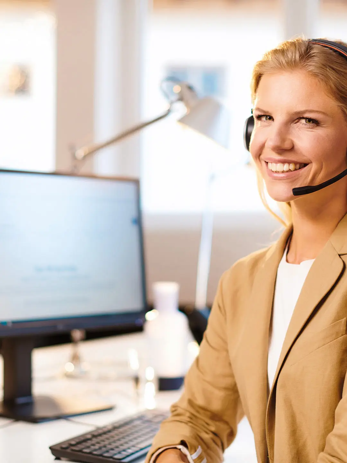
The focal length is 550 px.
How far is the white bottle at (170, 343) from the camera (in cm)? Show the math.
Opposite edges: (160, 282), (176, 390)
Actual span ≈ 28.8 cm
Span in the image = √((176 - 160)² + (390 - 282)²) = 109 px
Distance from the camera = focal length · actual span / span in the image = 550 · 28.8 / 109 = 145.3 cm
